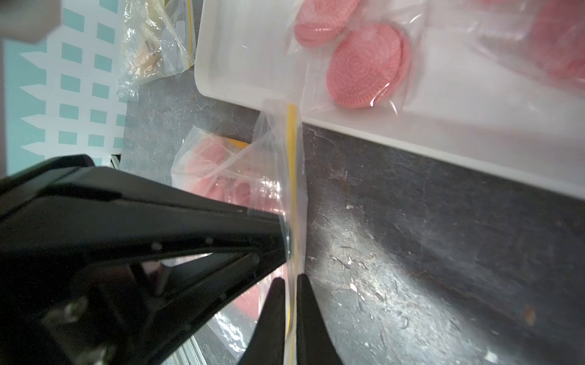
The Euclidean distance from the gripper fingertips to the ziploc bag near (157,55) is 14 in.
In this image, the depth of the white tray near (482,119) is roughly 4 in.
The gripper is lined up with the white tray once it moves 3 in to the right and 3 in up.
